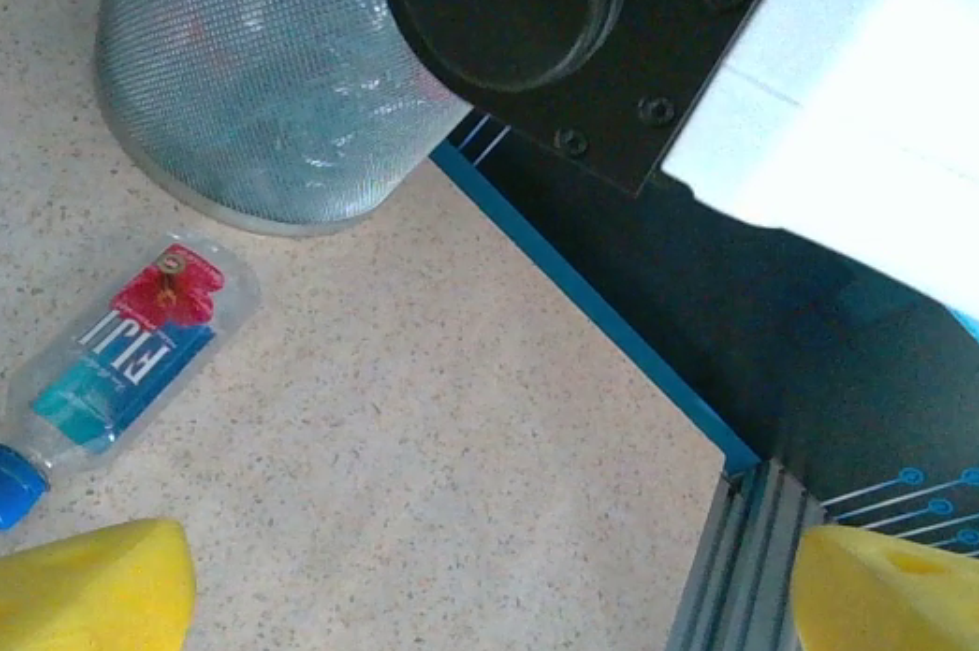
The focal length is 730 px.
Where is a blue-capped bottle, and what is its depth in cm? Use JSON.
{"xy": [94, 388], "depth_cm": 31.2}
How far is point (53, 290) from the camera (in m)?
0.374
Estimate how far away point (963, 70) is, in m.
0.110
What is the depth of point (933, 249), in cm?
13.1
